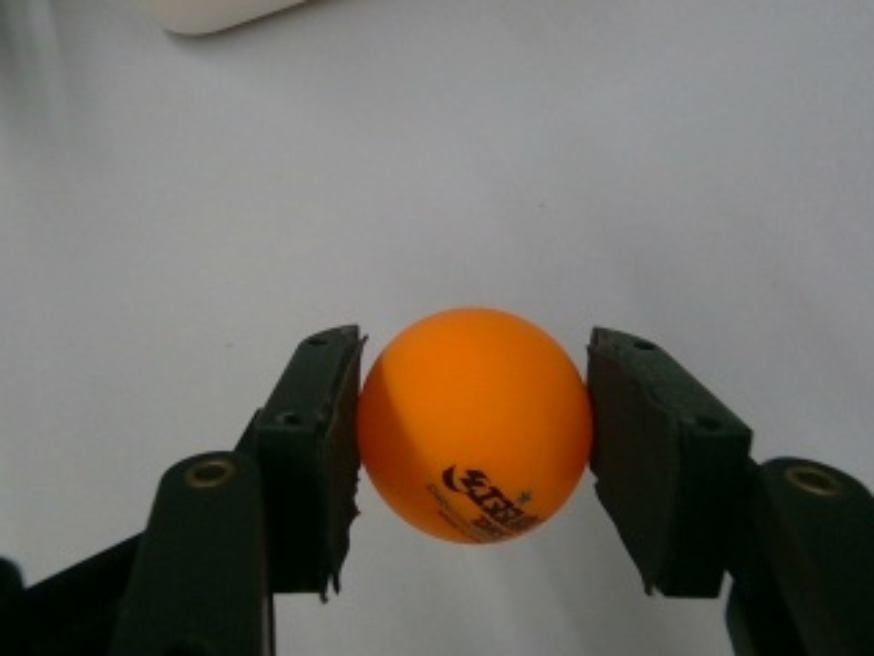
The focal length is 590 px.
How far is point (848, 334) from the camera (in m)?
0.189
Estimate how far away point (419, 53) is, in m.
0.256
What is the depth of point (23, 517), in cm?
19.6
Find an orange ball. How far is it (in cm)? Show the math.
Location: (473, 400)
Edges: (359, 426), (591, 426)
Span in pixels = 591 - 359 = 232 px
Physical span ≈ 3.5 cm
Distance from the camera = focal length * physical span / span in pixels = 590 * 3.5 / 232 = 8.9 cm
